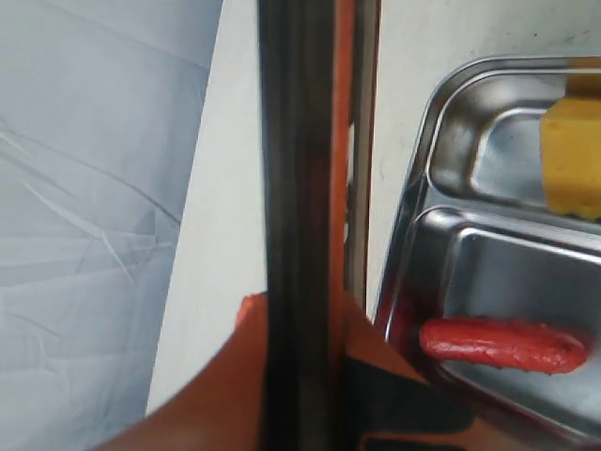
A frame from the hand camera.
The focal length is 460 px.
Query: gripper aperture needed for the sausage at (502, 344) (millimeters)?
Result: 27 millimeters.
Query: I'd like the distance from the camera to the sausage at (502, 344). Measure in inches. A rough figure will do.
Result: 11 inches.
